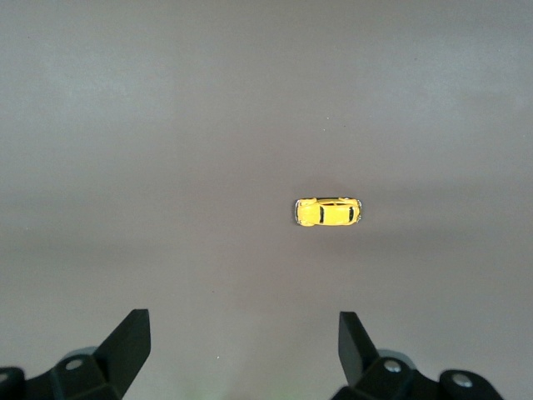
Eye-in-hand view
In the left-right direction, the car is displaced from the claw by 0.122 m right.
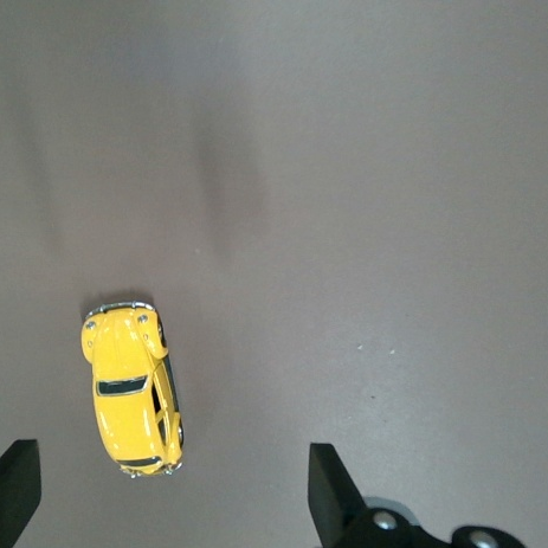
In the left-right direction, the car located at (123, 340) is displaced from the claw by 0.036 m left.
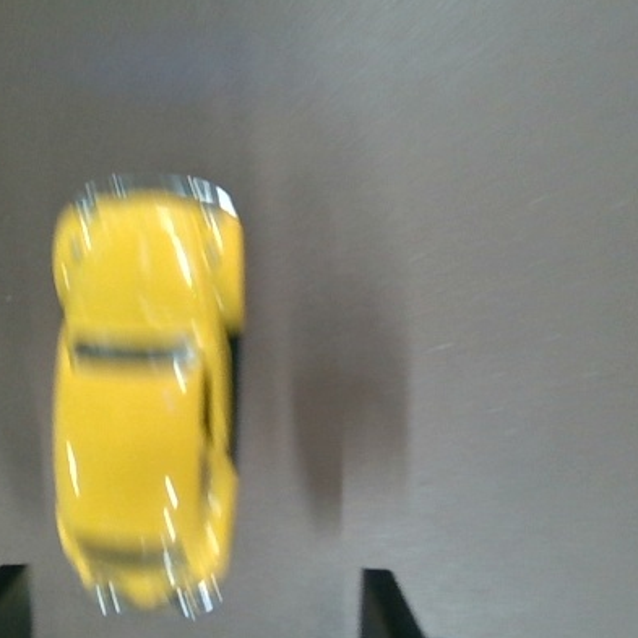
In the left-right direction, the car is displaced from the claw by 0.009 m left.
